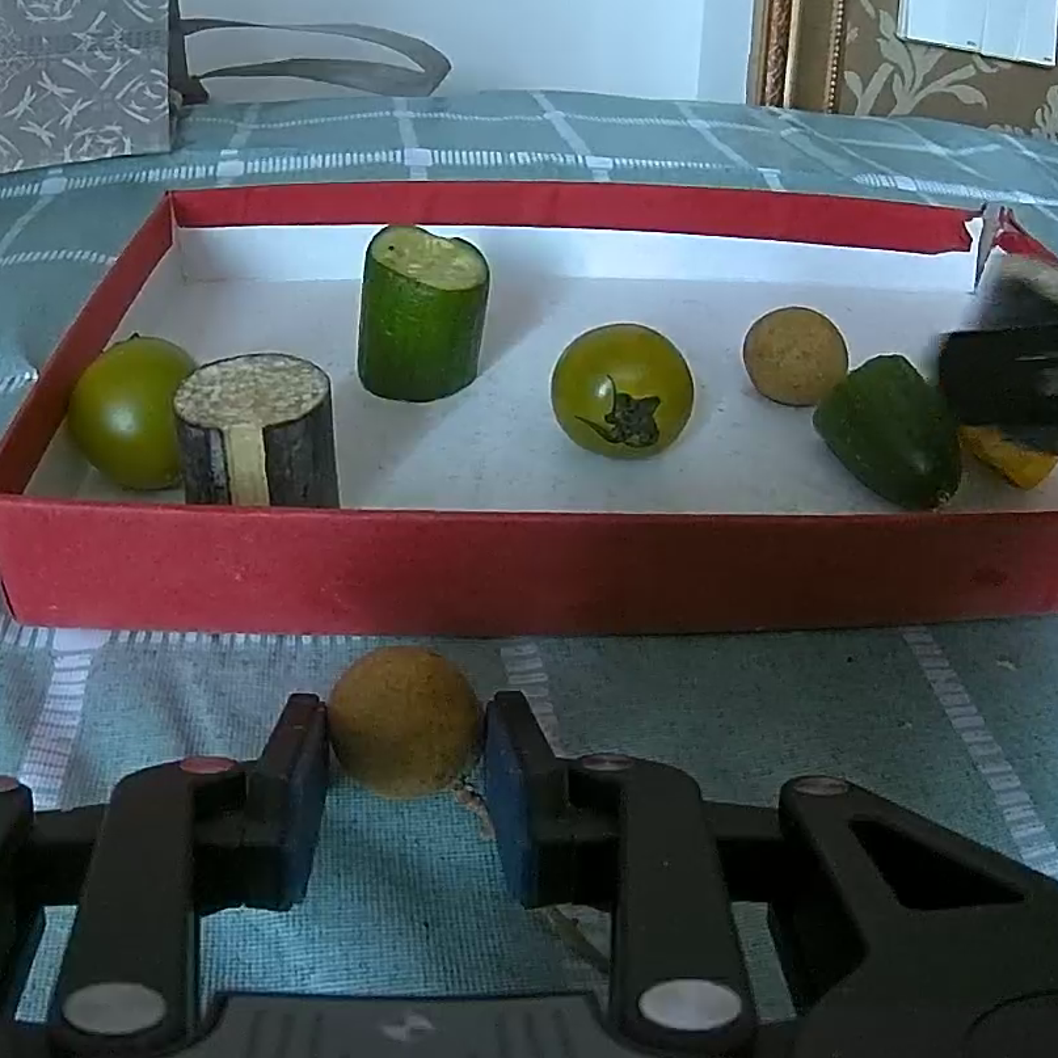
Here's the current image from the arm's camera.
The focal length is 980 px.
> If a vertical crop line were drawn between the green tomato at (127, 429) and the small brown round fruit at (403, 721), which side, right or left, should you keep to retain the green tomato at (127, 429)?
left
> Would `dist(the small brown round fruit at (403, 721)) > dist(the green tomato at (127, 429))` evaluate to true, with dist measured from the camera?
no
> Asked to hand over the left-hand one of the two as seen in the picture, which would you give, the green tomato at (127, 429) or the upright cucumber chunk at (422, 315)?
the green tomato
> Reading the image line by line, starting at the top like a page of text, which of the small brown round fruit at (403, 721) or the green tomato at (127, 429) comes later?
the small brown round fruit
